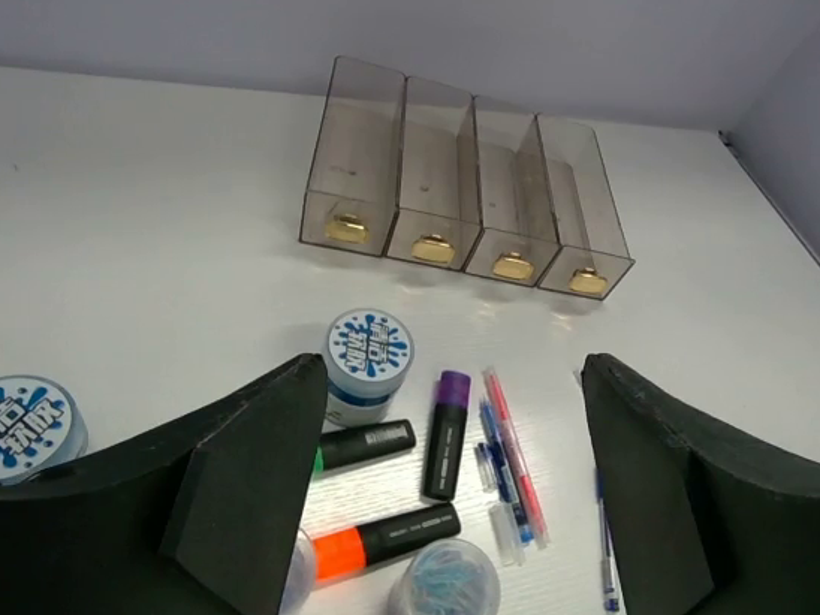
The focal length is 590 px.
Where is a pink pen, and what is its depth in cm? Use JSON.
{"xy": [506, 427], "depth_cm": 48.5}
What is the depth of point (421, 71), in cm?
70.7
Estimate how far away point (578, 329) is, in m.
0.58
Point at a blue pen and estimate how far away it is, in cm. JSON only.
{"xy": [503, 470], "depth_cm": 46.3}
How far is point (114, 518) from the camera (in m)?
0.06
